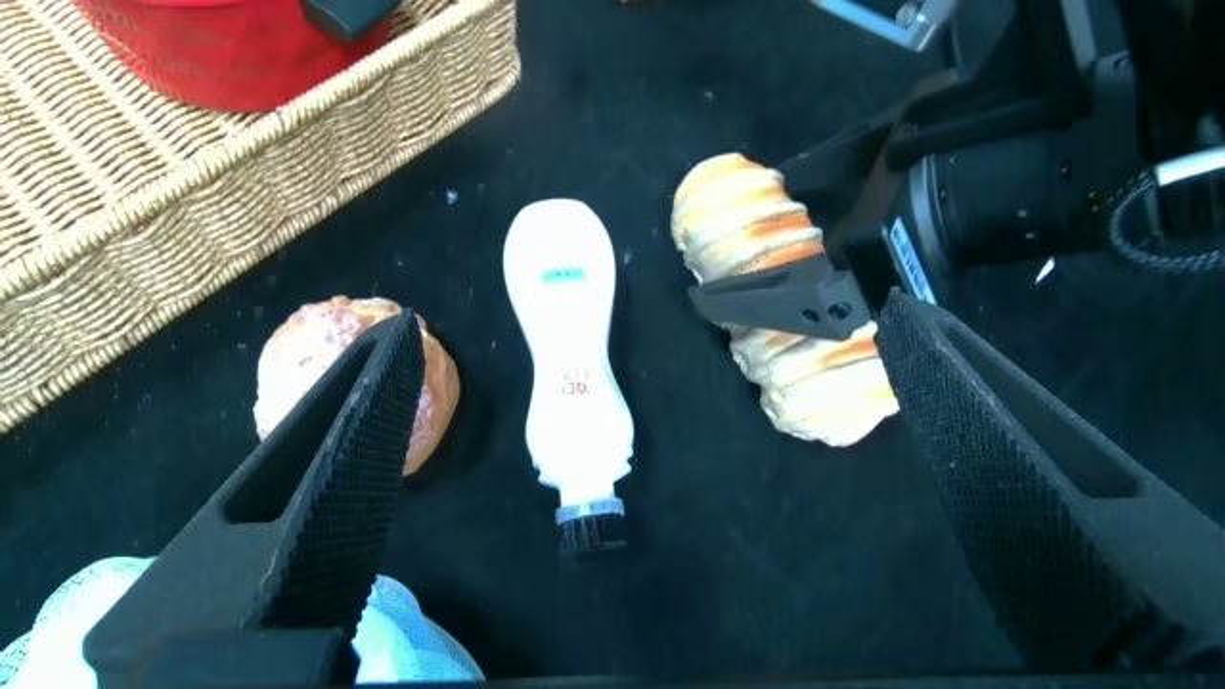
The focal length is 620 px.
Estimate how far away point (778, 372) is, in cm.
25.8
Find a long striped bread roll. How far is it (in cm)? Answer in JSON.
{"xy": [741, 228], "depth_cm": 27.9}
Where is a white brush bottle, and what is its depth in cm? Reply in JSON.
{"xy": [559, 265], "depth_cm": 26.1}
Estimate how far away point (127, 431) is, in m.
0.249
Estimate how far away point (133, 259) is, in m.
0.229
